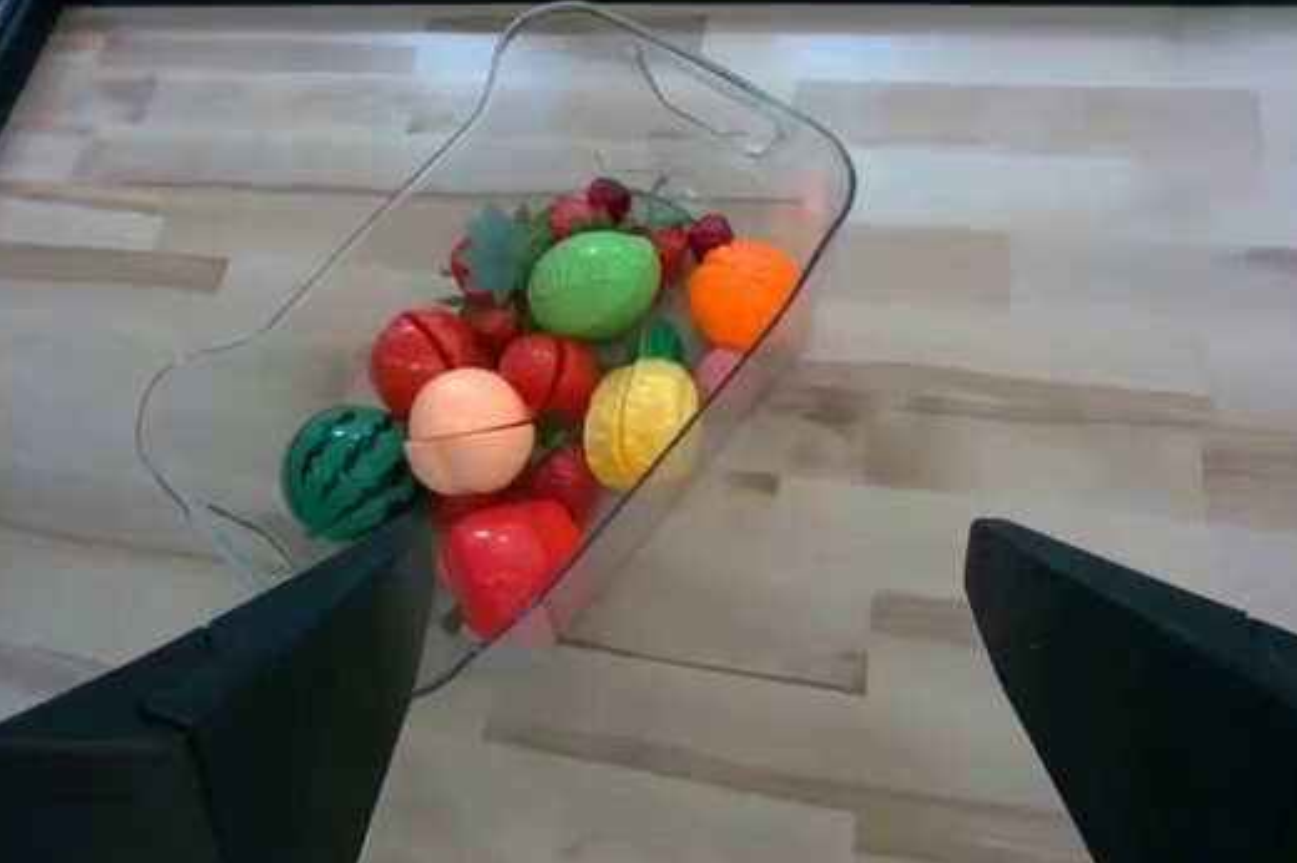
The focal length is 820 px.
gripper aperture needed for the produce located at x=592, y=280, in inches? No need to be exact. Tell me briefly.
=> It measures about 2 inches.
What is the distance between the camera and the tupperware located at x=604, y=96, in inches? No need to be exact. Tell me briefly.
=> The depth is 18 inches.
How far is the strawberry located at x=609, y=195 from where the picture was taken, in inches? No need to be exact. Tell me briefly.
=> About 16 inches from the camera.
